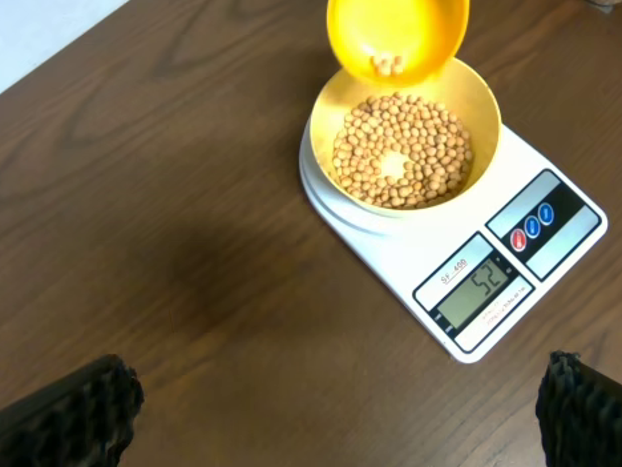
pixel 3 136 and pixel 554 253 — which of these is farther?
pixel 3 136

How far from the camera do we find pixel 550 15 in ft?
1.245

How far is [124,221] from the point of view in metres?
0.372

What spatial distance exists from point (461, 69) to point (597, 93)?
153 millimetres

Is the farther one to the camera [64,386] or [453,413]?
[453,413]

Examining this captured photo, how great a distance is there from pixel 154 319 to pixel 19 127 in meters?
0.247

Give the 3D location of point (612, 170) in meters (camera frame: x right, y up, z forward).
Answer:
(0.236, 0.049, 0.319)

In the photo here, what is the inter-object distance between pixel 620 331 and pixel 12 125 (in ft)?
1.785

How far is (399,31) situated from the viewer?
0.211 m

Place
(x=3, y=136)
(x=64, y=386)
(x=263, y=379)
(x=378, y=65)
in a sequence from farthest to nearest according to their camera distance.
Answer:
(x=3, y=136), (x=263, y=379), (x=378, y=65), (x=64, y=386)

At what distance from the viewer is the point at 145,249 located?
359 millimetres

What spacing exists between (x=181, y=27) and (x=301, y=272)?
28.8cm

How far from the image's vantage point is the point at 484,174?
25.2cm

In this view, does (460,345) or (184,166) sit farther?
(184,166)

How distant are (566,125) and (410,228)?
0.169m

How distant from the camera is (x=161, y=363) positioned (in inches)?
12.75

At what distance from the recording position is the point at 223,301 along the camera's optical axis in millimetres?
333

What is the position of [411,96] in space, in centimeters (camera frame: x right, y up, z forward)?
(7.4, 10.1, 31.3)

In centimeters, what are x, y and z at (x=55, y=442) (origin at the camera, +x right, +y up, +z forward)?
(-4.3, -3.5, 7.5)

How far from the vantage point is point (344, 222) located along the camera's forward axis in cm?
31.5

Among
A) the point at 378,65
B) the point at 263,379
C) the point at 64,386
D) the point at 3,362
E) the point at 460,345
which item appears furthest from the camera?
the point at 3,362

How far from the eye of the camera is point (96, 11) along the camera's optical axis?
0.450 metres

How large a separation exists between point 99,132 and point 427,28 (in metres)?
0.323
